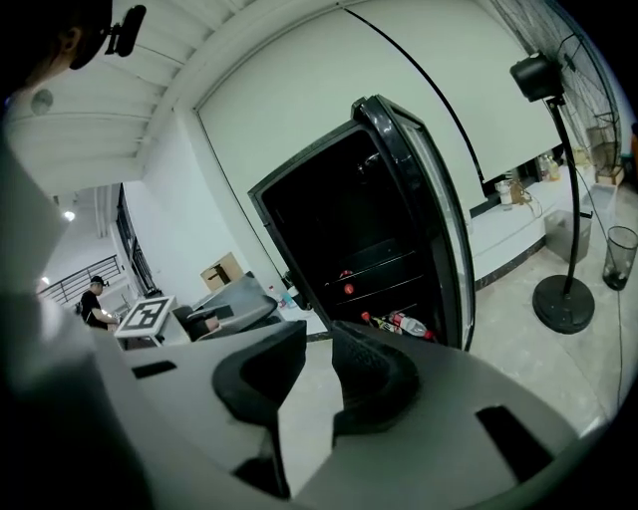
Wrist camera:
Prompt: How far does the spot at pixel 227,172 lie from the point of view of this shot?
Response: Roughly 44.6 inches from the viewpoint.

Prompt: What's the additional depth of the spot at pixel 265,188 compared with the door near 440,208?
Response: I'd say 5.7 inches.

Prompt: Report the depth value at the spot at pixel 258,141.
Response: 38.2 inches from the camera.

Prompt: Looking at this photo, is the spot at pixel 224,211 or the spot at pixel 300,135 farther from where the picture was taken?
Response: The spot at pixel 224,211 sits farther back.

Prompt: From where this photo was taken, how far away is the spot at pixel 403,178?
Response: Approximately 10.7 inches.

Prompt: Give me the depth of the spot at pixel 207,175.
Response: Somewhere near 39.8 inches.

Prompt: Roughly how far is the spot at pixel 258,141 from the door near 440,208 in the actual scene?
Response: Roughly 49.8 inches.

